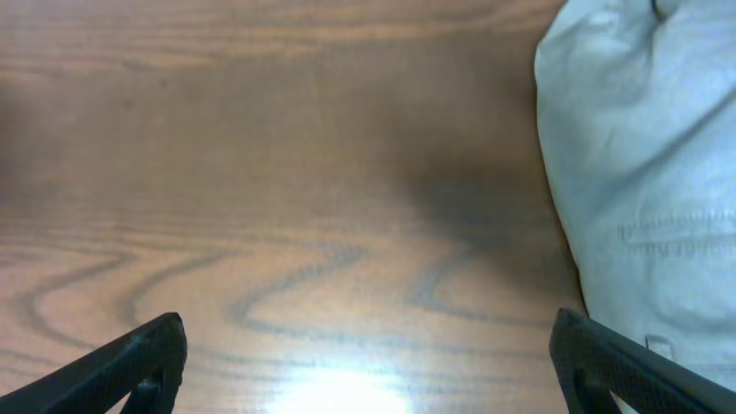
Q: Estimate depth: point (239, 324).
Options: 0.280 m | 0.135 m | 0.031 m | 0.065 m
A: 0.280 m
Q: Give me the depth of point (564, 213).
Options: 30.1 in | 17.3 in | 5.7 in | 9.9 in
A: 9.9 in
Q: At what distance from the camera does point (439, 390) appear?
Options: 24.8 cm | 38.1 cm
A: 24.8 cm
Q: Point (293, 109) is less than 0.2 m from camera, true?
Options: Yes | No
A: No
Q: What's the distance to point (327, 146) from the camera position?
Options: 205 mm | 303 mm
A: 303 mm
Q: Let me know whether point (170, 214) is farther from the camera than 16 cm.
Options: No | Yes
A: Yes
